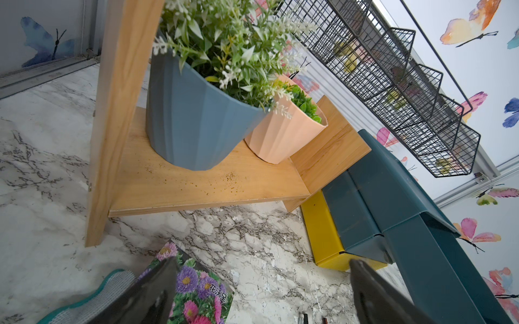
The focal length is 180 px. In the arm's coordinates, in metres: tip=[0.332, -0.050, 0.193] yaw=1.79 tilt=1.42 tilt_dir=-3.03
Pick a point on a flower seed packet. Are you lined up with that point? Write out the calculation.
Flower seed packet: pixel (202, 301)
Where the gripper would land if lowered straight down: below the image
Offset right in the image ≈ 0.031 m
Offset up in the image ≈ 0.034 m
Image right, in the arm's axes = (cos(yaw), sin(yaw)) = (cos(1.79), sin(1.79)) = (-0.217, 0.976)
Image up, in the arm's axes = (-sin(yaw), cos(yaw)) = (-0.976, -0.217)
Move = offset right × image right + offset up × image up = 0.031 × (-0.217, 0.976) + 0.034 × (-0.976, -0.217) = (-0.040, 0.023) m
New position = tip + move = (0.332, -0.050) + (-0.040, 0.023) = (0.292, -0.027) m
Distance to move = √((-0.040)² + 0.023²) = 0.046 m
Lined up (within 0.02 m)? 0.046 ≥ 0.02, so no
